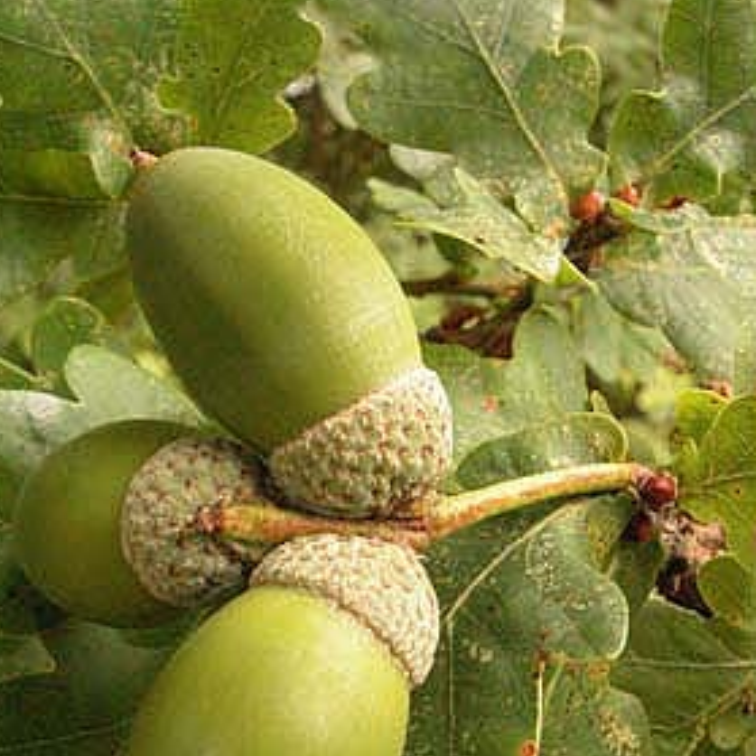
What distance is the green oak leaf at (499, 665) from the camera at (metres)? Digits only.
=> 0.178
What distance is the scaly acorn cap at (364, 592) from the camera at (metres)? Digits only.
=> 0.156
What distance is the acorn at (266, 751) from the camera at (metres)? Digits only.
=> 0.147
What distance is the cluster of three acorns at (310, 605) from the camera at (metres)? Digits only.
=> 0.154
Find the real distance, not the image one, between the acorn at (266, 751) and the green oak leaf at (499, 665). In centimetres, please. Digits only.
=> 3.6
